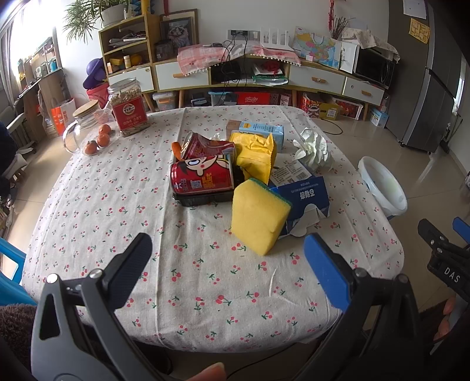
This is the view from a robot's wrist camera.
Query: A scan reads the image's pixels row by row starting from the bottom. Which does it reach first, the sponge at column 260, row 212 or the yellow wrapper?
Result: the sponge
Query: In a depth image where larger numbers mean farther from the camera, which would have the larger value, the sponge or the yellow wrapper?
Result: the yellow wrapper
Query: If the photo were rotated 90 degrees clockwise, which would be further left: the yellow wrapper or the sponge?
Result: the sponge
